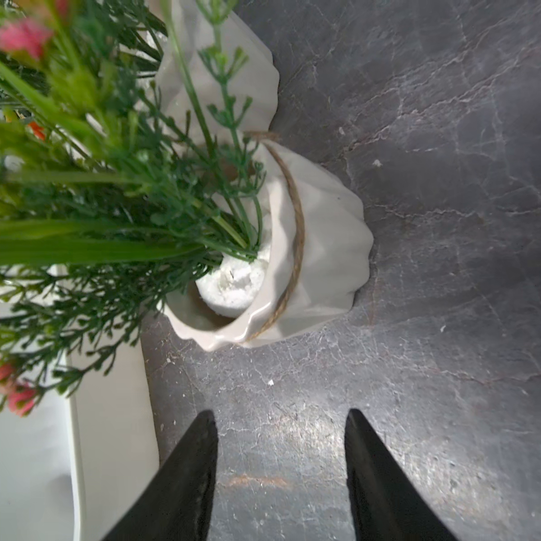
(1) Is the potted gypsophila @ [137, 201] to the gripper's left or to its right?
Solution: left
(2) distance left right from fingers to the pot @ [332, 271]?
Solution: Roughly 0.02 m right.
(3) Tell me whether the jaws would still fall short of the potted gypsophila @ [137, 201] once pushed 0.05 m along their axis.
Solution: no
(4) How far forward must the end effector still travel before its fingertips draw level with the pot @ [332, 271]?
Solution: It's 0.05 m.
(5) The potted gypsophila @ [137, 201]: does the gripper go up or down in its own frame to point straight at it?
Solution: You'd move up.
